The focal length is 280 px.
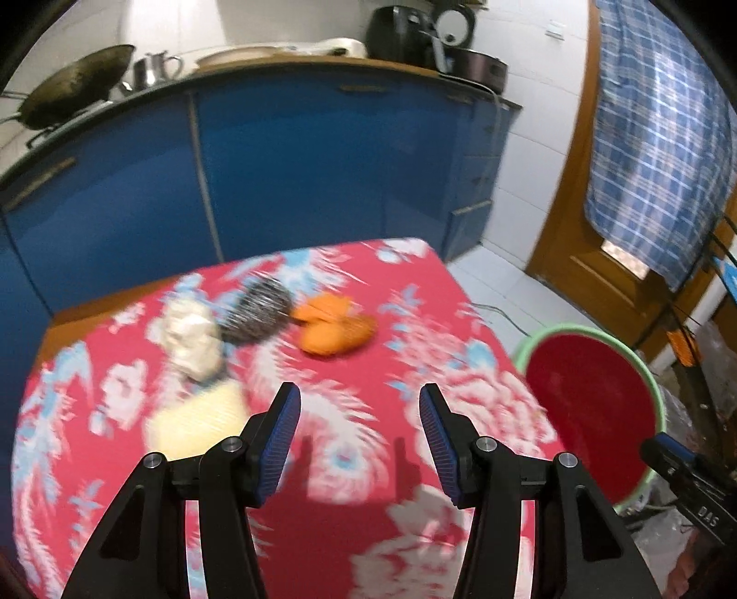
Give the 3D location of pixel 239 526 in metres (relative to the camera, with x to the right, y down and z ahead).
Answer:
(-0.027, 0.047, 0.046)

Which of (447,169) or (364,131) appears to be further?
(447,169)

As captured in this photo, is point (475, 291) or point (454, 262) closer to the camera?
point (475, 291)

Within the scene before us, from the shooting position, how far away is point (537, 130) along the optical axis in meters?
0.868

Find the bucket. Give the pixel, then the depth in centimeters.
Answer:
(594, 406), 31.6 centimeters

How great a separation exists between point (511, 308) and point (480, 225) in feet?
1.513

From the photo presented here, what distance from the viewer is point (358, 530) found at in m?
0.137

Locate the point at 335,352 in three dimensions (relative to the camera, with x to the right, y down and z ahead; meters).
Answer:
(-0.022, 0.031, 0.231)

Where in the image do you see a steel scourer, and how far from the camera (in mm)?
(258, 311), 215 mm

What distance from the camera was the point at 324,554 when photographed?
0.125 meters

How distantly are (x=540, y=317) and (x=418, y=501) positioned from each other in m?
1.189

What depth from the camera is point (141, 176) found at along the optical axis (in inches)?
12.25

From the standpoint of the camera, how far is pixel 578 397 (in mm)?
344

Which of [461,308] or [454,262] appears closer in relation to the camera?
[461,308]

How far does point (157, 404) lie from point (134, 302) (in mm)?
155

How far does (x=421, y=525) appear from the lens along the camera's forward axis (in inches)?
5.46

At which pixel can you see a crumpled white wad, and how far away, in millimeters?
(191, 339), 179 millimeters

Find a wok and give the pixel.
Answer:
(69, 88)

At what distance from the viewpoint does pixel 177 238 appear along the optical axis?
16.83 inches

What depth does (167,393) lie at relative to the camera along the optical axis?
0.191 meters

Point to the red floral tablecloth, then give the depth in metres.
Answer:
(323,530), 0.136 metres

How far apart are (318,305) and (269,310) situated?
0.150 ft
